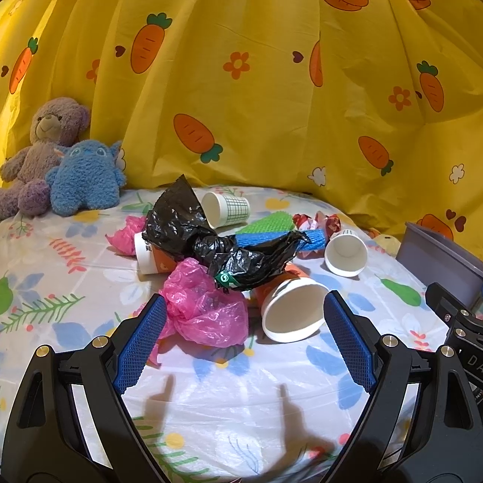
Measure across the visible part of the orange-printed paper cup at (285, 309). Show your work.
Actual size: about 6.6 cm
Endpoints: (262, 327), (321, 284)
Size in the image = sqrt((321 - 262)^2 + (327 - 284)^2) = 73 px
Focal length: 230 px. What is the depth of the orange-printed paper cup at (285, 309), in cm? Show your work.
Distance from the camera = focal length * actual size / size in the image = 230 * 6.6 / 73 = 20.8 cm
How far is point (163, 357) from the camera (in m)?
0.174
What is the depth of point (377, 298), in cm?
28.6
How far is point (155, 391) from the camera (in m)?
0.141
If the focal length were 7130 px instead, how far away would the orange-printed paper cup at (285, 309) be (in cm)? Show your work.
Distance from the camera = focal length * actual size / size in the image = 7130 * 6.6 / 73 = 644.6 cm
